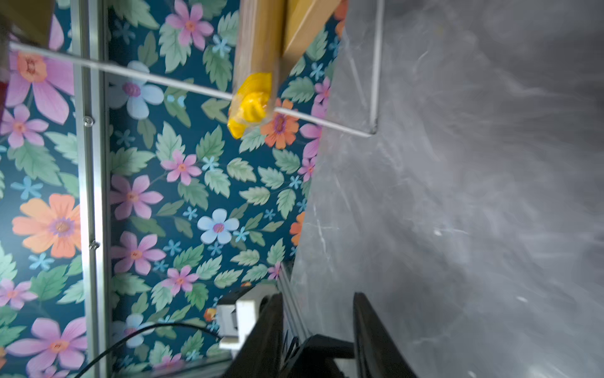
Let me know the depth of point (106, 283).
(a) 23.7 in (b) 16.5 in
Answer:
(b) 16.5 in
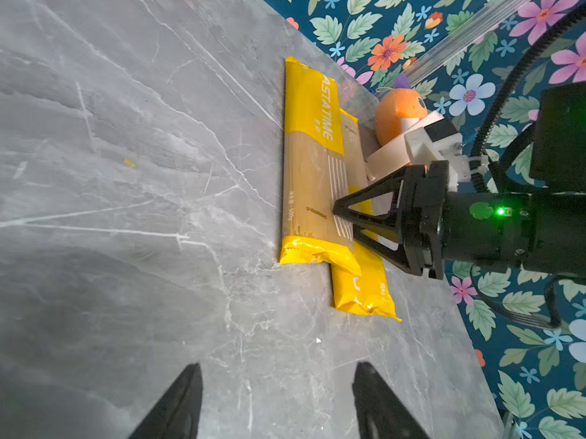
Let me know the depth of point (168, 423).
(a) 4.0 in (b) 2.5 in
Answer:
(b) 2.5 in
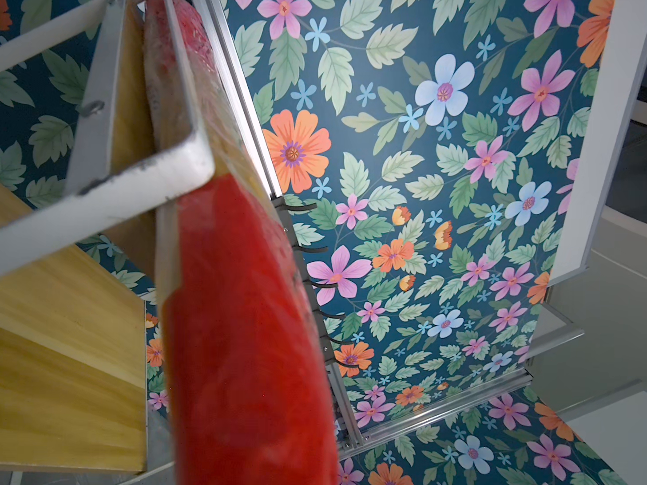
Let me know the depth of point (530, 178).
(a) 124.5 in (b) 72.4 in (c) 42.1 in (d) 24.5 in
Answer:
(d) 24.5 in
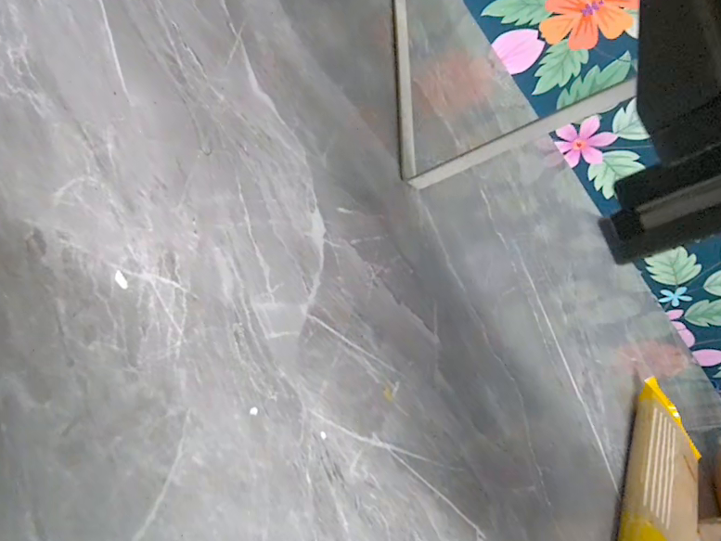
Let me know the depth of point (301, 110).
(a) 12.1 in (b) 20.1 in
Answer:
(a) 12.1 in
